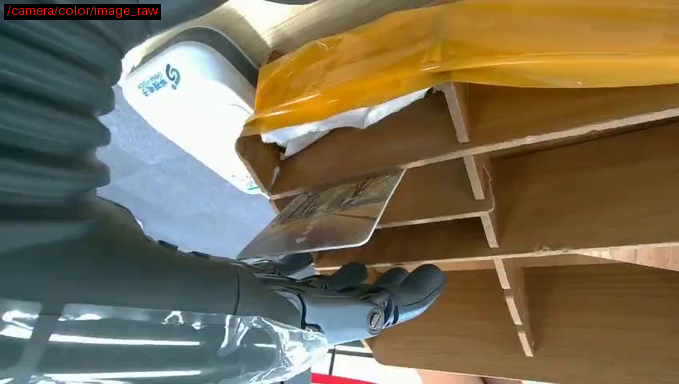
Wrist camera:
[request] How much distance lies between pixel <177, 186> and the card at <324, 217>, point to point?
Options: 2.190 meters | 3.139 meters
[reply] 2.190 meters
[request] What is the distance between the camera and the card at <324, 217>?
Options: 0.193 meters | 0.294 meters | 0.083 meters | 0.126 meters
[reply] 0.126 meters
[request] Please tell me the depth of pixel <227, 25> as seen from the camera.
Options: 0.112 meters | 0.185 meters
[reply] 0.185 meters
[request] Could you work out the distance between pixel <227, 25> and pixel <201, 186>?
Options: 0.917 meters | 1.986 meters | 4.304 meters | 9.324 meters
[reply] 1.986 meters
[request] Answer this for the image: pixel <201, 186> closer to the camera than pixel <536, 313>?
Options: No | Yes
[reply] No
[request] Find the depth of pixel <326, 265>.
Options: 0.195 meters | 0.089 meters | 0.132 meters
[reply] 0.195 meters
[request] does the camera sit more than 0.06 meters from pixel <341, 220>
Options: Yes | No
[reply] Yes
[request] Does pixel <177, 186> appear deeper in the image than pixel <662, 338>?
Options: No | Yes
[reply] Yes
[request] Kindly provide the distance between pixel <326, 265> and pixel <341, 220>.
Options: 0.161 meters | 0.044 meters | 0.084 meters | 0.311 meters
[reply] 0.084 meters
